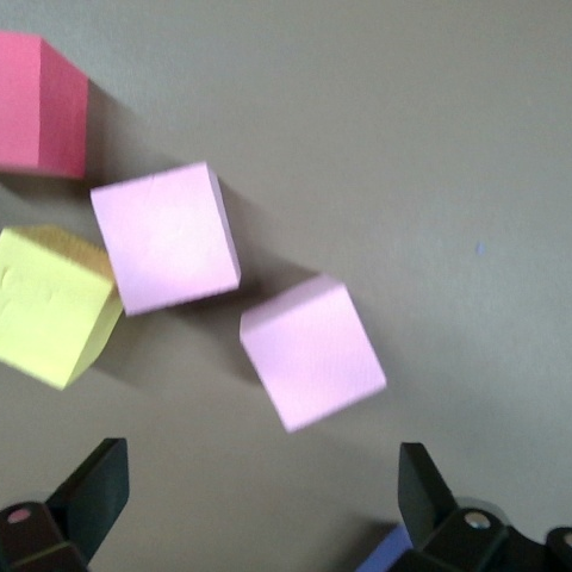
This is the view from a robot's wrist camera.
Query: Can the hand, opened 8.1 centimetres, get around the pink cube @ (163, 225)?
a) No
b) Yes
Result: b
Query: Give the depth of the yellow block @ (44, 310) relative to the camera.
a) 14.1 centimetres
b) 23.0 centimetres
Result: b
